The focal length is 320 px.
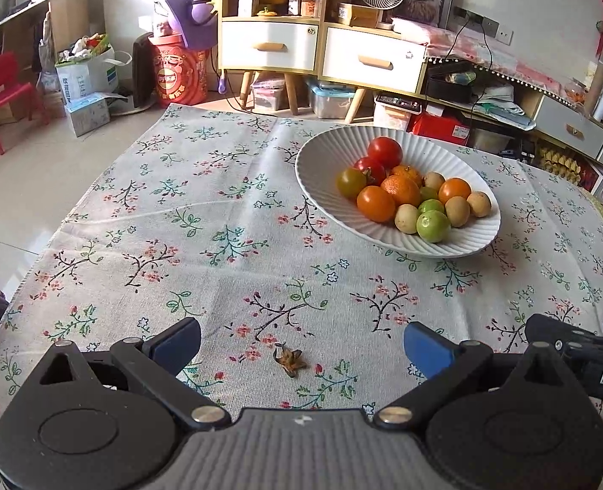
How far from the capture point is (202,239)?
272 millimetres

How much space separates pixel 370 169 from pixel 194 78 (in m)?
1.210

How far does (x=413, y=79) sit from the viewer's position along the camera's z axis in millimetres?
1006

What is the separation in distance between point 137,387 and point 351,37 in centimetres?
117.2

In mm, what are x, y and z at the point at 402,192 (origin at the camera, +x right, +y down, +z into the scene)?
(90, -47, 274)

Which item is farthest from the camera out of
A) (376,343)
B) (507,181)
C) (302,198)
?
(507,181)

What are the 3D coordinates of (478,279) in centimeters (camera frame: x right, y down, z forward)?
(16.2, 3.1, 25.8)

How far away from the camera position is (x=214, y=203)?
0.992 ft

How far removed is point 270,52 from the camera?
1.013 meters

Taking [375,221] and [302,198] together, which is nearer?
[375,221]

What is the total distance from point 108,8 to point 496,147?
2017mm

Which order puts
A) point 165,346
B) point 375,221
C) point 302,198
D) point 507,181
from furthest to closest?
point 507,181, point 302,198, point 375,221, point 165,346

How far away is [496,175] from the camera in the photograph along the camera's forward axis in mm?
400

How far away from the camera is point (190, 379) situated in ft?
0.608

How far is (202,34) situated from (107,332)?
1249mm

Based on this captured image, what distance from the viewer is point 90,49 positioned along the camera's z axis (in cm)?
99.6

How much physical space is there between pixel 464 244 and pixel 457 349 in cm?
17.7

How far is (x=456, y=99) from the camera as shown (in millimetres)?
1015

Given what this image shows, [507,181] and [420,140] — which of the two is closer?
[420,140]

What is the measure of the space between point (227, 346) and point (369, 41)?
110.5cm

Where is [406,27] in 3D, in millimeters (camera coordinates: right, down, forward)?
(391, -809, 935)

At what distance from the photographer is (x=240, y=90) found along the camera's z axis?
3.953 feet

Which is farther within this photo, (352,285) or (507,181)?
(507,181)
